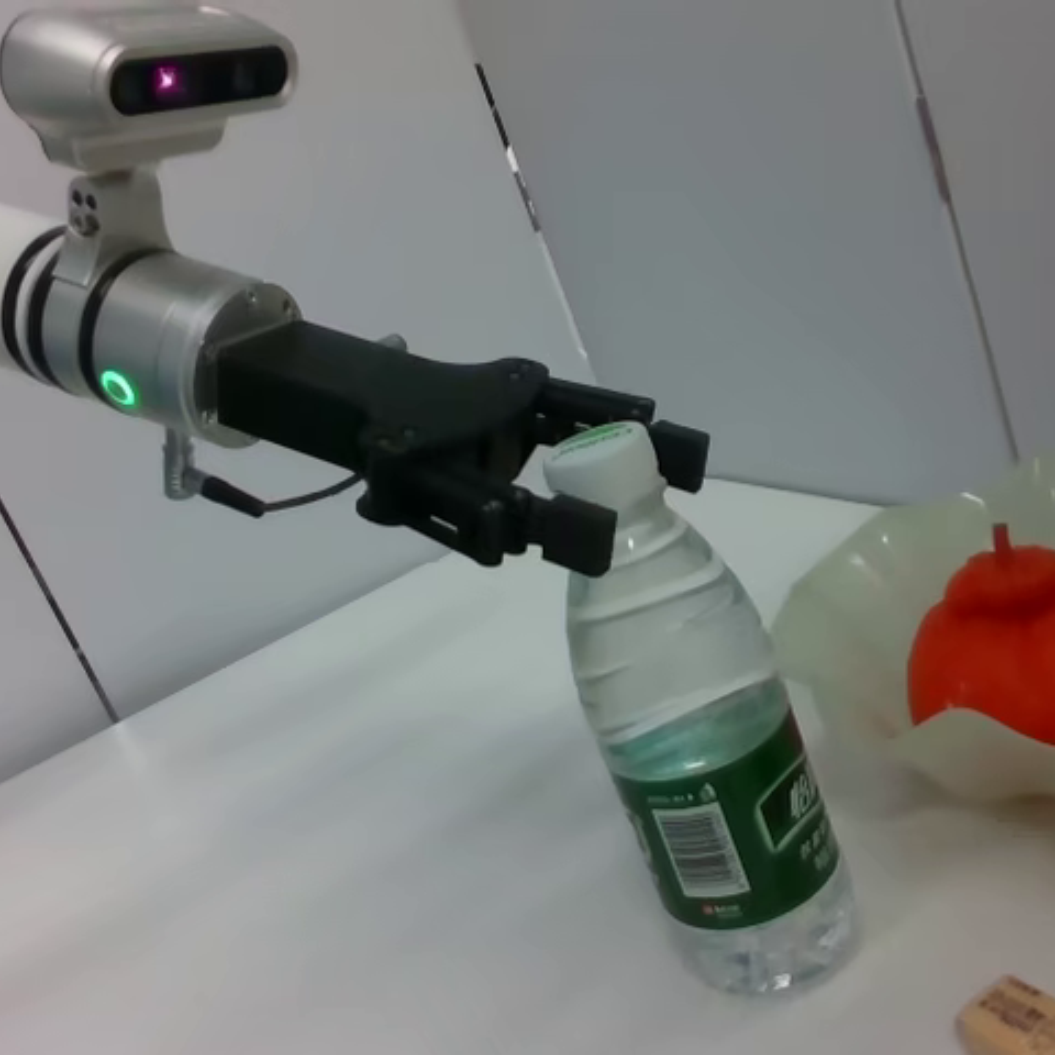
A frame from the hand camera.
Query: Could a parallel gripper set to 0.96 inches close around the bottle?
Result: no
